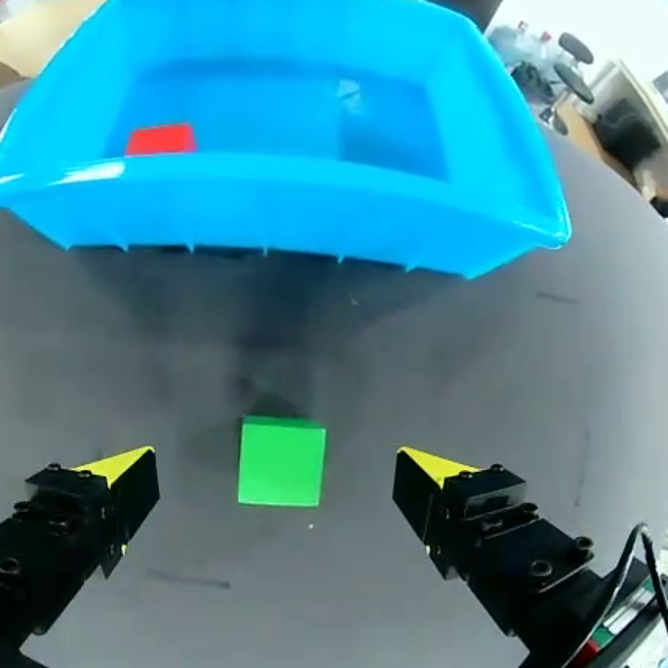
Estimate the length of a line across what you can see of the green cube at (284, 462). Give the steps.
Real size ≈ 2.9 cm
Endpoints: (241, 459), (322, 465)
Size in pixels = √((322 - 241)² + (465 - 459)²) = 81 px
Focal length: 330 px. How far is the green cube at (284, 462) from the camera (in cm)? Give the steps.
Distance = focal length · real size / size in pixels = 330 · 2.9 / 81 = 11.8 cm
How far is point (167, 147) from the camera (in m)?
0.120
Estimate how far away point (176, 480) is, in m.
0.133
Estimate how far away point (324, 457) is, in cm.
13.9
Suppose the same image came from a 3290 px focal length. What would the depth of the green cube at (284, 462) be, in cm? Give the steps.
Distance = focal length · real size / size in pixels = 3290 · 2.9 / 81 = 117.8 cm
